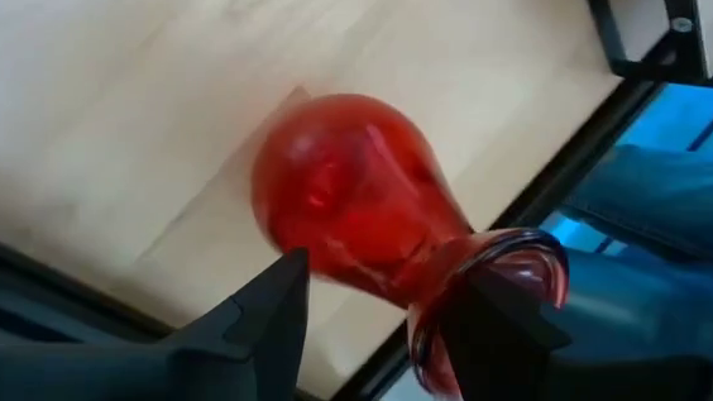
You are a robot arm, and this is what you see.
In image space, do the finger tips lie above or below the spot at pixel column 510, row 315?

above

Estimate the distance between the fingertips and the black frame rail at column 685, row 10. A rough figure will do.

19cm

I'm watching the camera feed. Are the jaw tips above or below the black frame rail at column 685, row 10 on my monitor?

below

